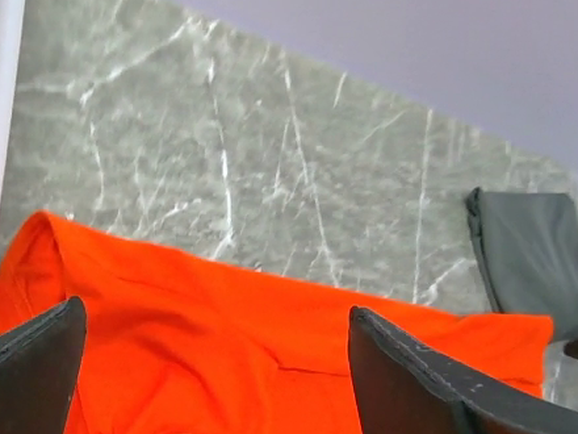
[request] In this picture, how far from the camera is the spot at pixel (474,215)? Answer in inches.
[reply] 27.1 inches.
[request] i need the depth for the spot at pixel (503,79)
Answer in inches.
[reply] 28.1 inches.
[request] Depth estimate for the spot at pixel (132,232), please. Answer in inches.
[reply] 16.9 inches.
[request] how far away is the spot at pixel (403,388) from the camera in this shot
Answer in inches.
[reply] 4.0 inches.
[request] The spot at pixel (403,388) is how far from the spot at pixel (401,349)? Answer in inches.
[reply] 0.4 inches.
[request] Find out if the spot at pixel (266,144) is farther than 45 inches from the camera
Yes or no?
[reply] No.
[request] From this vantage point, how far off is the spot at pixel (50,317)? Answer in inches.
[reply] 4.8 inches.
